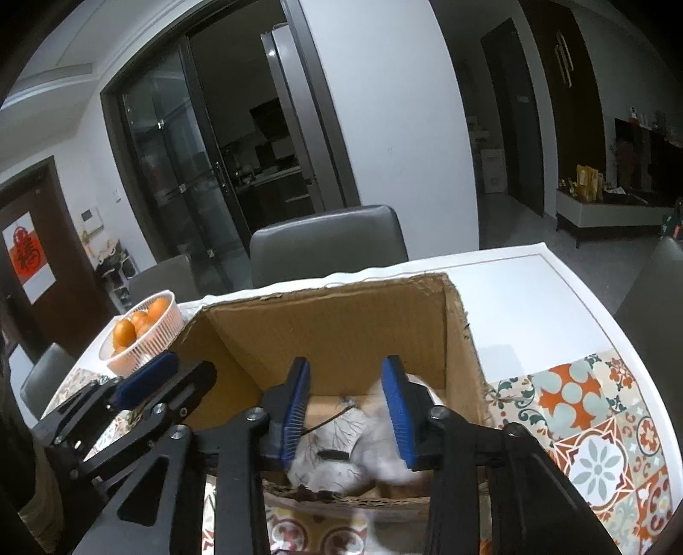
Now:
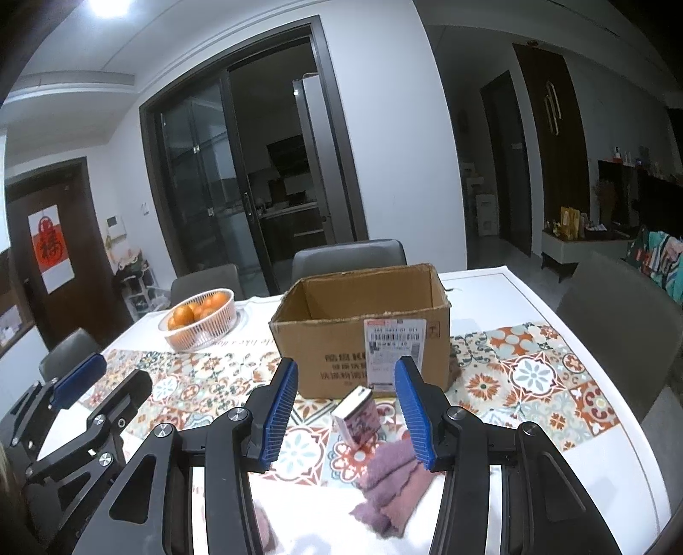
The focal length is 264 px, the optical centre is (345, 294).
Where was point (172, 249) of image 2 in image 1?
[149, 235]
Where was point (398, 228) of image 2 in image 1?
[395, 187]
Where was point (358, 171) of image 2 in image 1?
[342, 124]
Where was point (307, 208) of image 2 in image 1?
[293, 172]
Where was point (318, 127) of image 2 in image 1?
[293, 79]
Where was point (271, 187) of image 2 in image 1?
[259, 153]
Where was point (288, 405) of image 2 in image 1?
on the gripper
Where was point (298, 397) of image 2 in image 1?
hidden
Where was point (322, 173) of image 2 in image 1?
[301, 131]
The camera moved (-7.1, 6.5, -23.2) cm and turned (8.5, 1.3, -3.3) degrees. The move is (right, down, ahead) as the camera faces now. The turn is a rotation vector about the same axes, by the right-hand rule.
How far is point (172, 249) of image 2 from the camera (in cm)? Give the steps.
In image 1: (149, 235)
Lens distortion: too large to triangulate
Estimated depth: about 177.1 cm
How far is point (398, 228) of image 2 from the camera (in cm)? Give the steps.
In image 1: (395, 187)
Lens distortion: too large to triangulate
Estimated depth: about 146.8 cm
